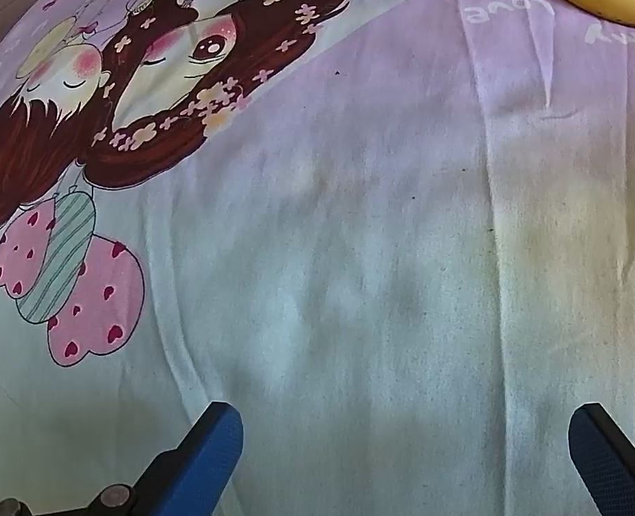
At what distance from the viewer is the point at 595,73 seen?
0.517 ft

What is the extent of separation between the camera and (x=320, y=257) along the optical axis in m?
0.155

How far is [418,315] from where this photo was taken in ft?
0.455

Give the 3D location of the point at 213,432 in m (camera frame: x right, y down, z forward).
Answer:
(-0.028, 0.042, 0.098)

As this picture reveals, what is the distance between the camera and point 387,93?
0.575 ft

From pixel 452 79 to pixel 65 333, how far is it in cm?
21.1

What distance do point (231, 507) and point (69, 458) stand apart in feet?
0.277

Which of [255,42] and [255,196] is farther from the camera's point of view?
[255,42]

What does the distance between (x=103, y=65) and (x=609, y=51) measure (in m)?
0.304

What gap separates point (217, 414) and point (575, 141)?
0.549 ft

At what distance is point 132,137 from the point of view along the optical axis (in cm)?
20.9

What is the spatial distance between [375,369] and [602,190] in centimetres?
11.3

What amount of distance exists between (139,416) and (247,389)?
5.0 cm

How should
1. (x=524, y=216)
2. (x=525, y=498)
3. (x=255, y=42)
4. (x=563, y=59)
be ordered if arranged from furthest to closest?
(x=255, y=42) → (x=563, y=59) → (x=524, y=216) → (x=525, y=498)

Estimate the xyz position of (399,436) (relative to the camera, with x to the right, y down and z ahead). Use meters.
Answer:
(0.025, 0.057, 0.126)

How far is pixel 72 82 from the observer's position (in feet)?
0.792

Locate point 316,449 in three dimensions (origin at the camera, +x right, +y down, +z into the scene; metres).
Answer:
(-0.002, 0.063, 0.131)

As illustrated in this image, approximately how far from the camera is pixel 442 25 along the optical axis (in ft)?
0.602

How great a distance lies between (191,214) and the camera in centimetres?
17.7

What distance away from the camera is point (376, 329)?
0.140 metres

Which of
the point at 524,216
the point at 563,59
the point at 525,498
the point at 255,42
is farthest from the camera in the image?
the point at 255,42

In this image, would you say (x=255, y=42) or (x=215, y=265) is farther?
(x=255, y=42)
